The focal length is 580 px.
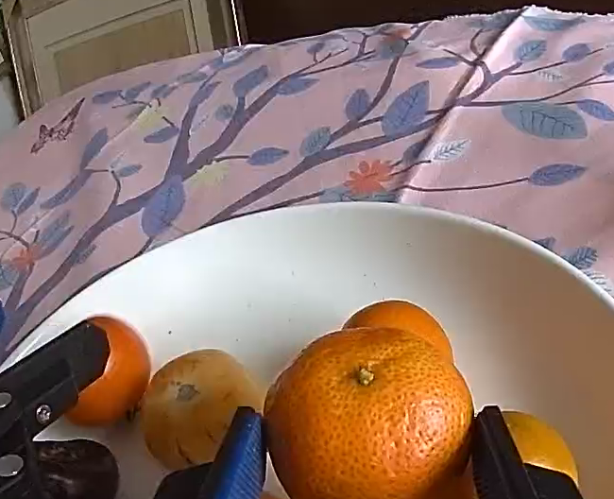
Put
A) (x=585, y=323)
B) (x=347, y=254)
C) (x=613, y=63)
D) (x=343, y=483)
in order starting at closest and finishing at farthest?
(x=343, y=483), (x=585, y=323), (x=347, y=254), (x=613, y=63)

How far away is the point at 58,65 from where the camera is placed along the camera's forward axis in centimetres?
122.7

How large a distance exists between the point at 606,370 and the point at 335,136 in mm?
223

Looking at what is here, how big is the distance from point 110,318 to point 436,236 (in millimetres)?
127

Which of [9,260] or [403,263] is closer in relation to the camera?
[403,263]

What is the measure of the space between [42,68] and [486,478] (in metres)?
1.417

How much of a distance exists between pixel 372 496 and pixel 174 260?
0.164 m

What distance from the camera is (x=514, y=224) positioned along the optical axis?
0.793ft

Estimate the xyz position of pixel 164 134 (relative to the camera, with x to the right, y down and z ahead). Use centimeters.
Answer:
(-10.4, -8.4, 41.2)

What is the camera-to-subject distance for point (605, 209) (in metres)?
0.232

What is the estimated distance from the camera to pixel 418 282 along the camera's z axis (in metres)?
0.211

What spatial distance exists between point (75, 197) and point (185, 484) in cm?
33.9

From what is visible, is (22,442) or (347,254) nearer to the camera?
(22,442)

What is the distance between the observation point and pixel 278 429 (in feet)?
0.370

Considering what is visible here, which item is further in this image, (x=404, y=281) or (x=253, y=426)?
(x=404, y=281)

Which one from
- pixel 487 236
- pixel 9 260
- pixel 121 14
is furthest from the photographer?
pixel 121 14

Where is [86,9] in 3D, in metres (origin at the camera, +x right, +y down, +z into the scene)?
(-0.491, -0.521, 1.135)

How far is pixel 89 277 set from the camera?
0.306m

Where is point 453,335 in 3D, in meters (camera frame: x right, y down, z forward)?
(0.051, 0.030, 0.197)

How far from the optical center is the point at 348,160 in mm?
316

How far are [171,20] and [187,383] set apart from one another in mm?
1051

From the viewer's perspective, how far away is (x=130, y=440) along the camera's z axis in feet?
0.674

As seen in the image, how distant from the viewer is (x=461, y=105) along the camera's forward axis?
1.034 ft
